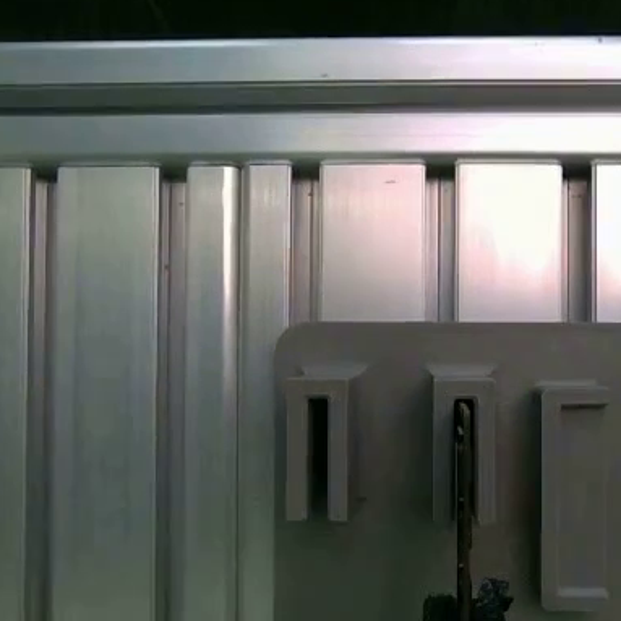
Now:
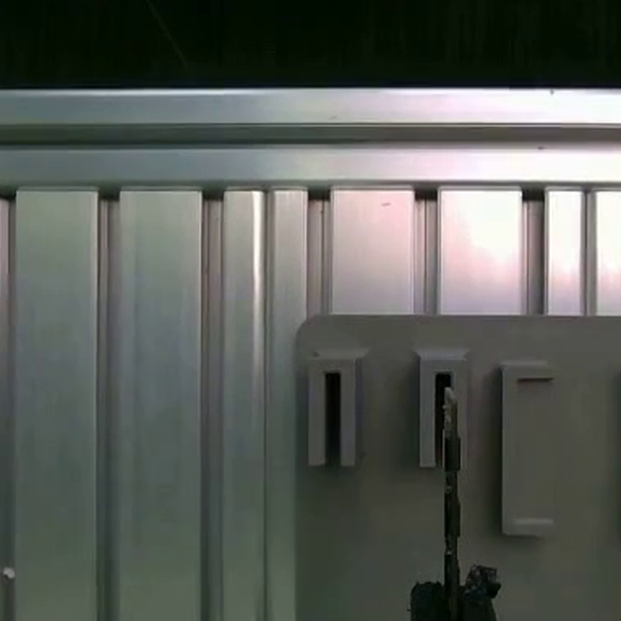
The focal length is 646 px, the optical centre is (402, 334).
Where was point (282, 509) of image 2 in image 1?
[258, 570]
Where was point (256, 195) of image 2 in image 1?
[228, 172]
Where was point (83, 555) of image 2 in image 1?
out of view
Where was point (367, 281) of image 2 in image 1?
[366, 279]
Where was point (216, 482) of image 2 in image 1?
[175, 534]
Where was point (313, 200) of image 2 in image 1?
[299, 178]
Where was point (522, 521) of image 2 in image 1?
[568, 592]
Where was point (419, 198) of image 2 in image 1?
[431, 176]
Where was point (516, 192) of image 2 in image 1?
[555, 167]
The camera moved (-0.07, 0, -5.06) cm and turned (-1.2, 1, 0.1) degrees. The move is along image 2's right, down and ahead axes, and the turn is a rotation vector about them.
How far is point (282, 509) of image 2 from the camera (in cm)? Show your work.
In image 1: (258, 570)
Lens distortion: small
With the camera's turn undone = (258, 570) rotated by (1.2, -1, -0.1) degrees = (248, 556)
Shift in y = 556 − 509 = 47 px
Pixels from centre = 556 − 334 = 222 px
Depth = (focal length × move down − pixels from centre × move ahead) ÷ shift = (646 × 0 − 222 × (-5.06)) ÷ 47 = (0 − (-1123.32)) ÷ 47 = 1123.32 ÷ 47 = 23.9 cm
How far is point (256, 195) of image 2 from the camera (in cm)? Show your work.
In image 1: (228, 172)
Lens distortion: small
With the camera's turn undone = (228, 172) rotated by (1.2, -1, -0.1) degrees = (215, 157)
Shift in x = 215 − 256 = -41 px
Pixels from centre = 215 − 402 = -187 px
Depth = (focal length × move right − pixels from centre × move ahead) ÷ shift = (646 × (-0.07) − (-187) × (-5.06)) ÷ (-41) = (-45.22 − 946.22) ÷ (-41) = -991.44 ÷ (-41) = 24.2 cm
